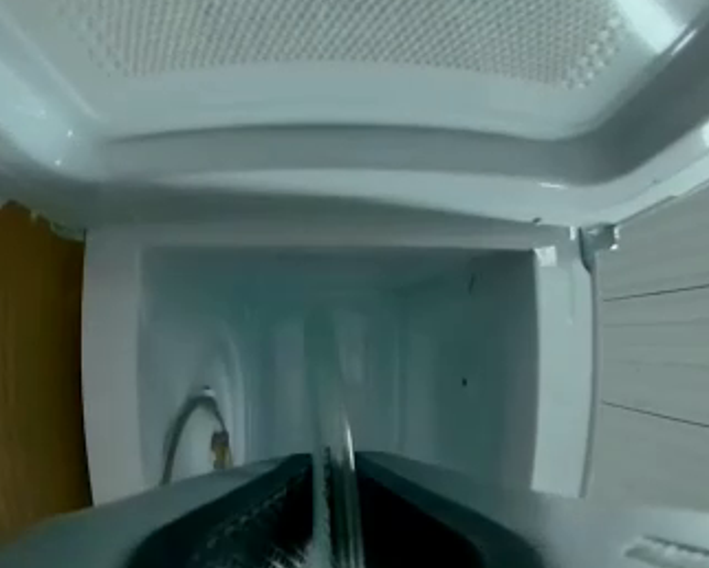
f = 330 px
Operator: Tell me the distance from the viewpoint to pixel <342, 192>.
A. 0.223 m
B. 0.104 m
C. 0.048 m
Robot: B
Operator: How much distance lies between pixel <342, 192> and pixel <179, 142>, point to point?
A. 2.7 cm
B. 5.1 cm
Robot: B
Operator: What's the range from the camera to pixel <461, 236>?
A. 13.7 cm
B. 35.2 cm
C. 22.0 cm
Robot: A
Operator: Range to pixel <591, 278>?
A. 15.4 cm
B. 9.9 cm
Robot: A
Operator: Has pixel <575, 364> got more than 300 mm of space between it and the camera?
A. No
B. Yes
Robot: A
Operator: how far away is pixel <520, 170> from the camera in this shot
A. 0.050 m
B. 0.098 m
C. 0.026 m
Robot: B
